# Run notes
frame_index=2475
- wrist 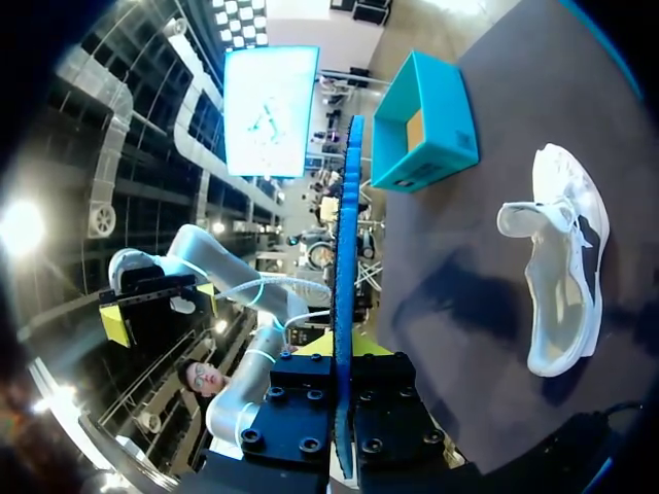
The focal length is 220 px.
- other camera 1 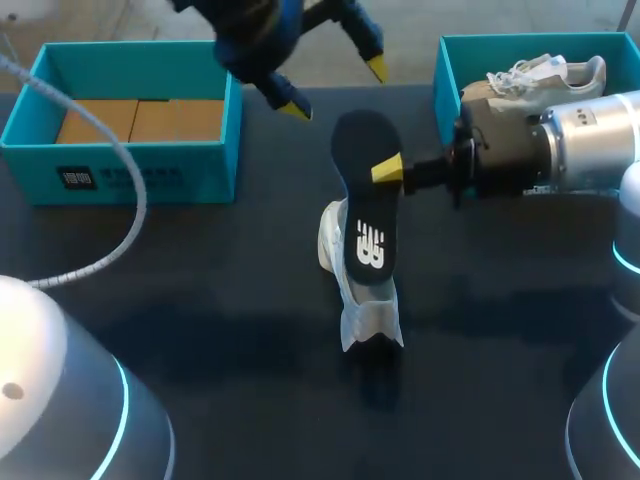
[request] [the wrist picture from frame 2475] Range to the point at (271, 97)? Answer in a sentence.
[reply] It's about 1.13 m away.
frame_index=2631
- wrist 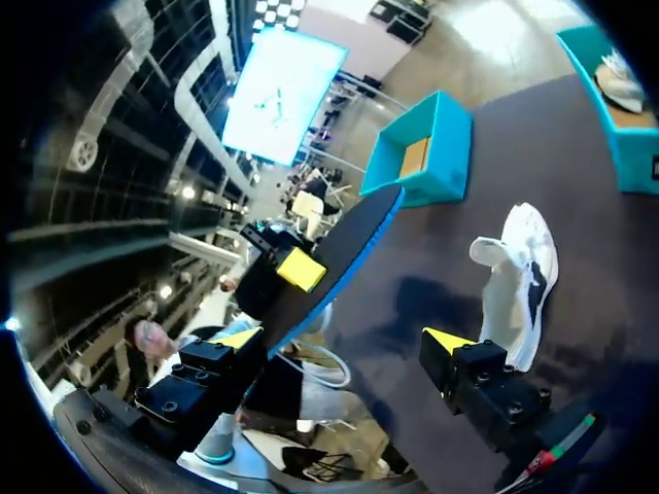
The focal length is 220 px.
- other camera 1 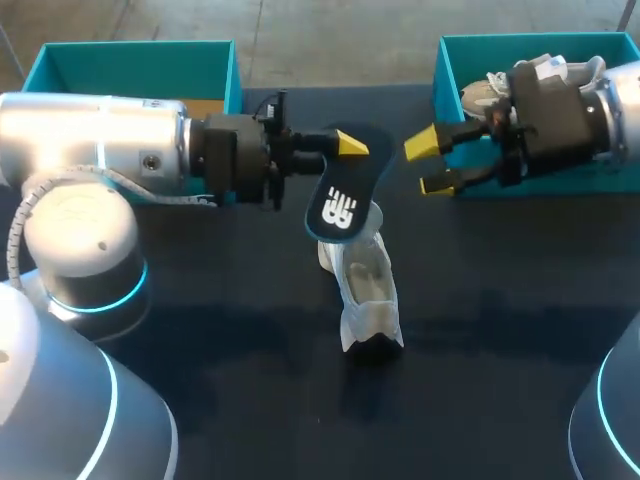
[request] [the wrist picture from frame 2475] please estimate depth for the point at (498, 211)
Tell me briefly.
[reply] Roughly 0.33 m from the viewpoint.
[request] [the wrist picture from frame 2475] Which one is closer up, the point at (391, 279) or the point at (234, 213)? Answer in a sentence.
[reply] The nearer one is the point at (391, 279).
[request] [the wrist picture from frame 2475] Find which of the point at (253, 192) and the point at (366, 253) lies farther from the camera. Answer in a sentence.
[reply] The point at (253, 192) sits farther back.
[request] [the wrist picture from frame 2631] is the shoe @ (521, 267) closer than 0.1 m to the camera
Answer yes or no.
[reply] No.
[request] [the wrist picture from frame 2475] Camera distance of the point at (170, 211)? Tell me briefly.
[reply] Depth: 3.46 m.
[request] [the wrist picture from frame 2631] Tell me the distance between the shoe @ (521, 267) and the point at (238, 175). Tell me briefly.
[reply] approx 7.64 m
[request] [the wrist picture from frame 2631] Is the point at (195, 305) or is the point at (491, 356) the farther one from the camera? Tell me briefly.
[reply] The point at (195, 305).
